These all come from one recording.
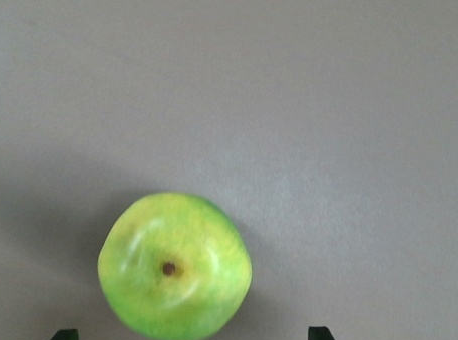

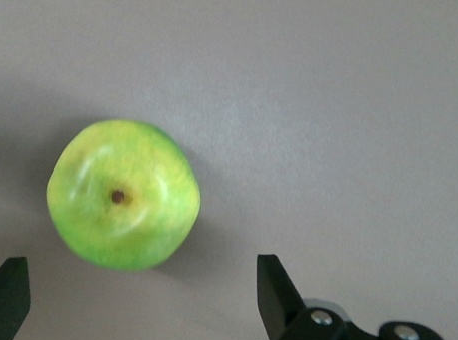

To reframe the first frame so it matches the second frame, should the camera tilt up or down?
down
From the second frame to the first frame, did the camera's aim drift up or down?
up
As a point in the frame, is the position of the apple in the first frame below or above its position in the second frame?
below
